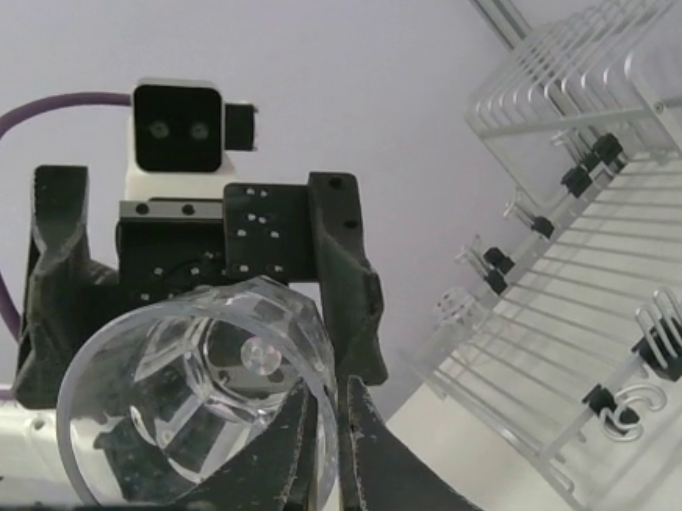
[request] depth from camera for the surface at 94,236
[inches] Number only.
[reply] 30.1
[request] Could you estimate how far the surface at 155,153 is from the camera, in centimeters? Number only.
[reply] 29.6
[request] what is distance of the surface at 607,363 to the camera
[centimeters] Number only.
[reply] 58.4
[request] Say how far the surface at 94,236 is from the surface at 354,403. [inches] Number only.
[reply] 28.2
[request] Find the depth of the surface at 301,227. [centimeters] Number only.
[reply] 28.2
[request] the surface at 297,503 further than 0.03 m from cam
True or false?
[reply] true
